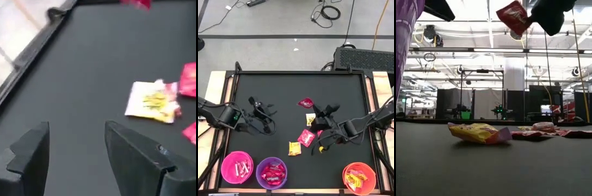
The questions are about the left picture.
Let me know the depth of the point at x=117, y=34.
A) 56 centimeters
B) 146 centimeters
C) 236 centimeters
D) 90 centimeters
=> A
Let me know the depth of the yellow packet at x=153, y=100.
A) 10 centimeters
B) 20 centimeters
C) 40 centimeters
D) 82 centimeters
=> C
Let me know the depth of the point at x=103, y=120.
A) 69 centimeters
B) 41 centimeters
=> B
Let me know the depth of the point at x=186, y=28.
A) 51 centimeters
B) 88 centimeters
C) 29 centimeters
=> A
Let me know the depth of the point at x=15, y=81.
A) 23 centimeters
B) 52 centimeters
C) 34 centimeters
D) 15 centimeters
=> B
Let me know the depth of the point at x=142, y=83.
A) 112 centimeters
B) 43 centimeters
C) 180 centimeters
D) 70 centimeters
=> B
Give me the range from the camera to the point at x=151, y=133.
A) 69 centimeters
B) 37 centimeters
=> B
What's the range from the camera to the point at x=137, y=107?
A) 58 centimeters
B) 40 centimeters
=> B
